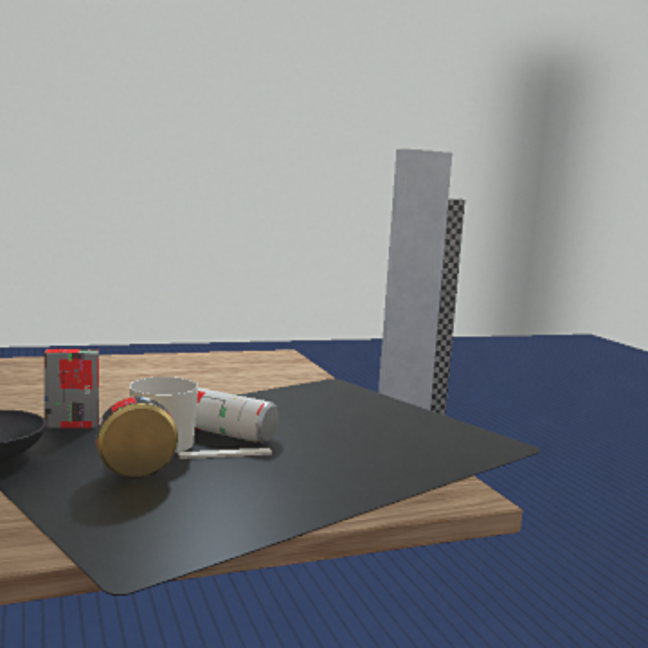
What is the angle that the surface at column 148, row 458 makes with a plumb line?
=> roughly 0 degrees
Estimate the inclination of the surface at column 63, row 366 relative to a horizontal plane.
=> roughly 90 degrees
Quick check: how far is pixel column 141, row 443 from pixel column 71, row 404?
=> roughly 20.0 cm
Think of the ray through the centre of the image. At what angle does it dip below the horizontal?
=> roughly 11 degrees
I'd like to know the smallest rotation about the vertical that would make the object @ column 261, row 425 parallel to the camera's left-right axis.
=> roughly 25 degrees
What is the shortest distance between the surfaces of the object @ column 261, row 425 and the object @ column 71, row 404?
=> roughly 9.5 cm
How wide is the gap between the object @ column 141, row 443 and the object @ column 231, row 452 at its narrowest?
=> roughly 3.1 cm
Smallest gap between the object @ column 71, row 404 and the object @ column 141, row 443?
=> roughly 14.9 cm
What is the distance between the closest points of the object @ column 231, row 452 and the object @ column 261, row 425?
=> roughly 1.5 cm
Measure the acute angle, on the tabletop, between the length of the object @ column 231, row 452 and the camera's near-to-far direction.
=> roughly 74 degrees
